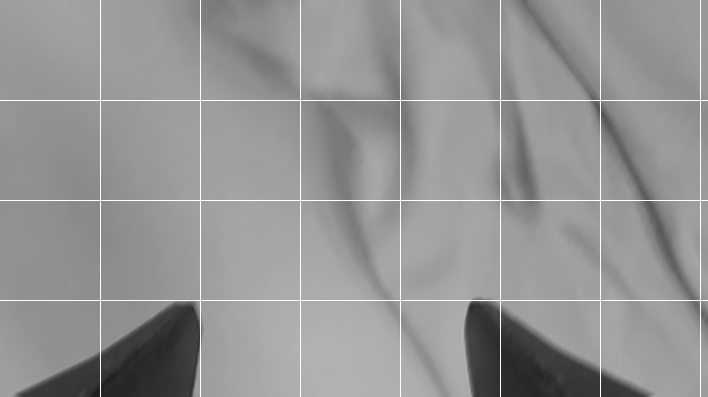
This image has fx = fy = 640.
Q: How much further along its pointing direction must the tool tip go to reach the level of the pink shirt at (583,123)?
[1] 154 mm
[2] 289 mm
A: 1
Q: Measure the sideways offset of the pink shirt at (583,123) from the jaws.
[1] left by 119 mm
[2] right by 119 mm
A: 2
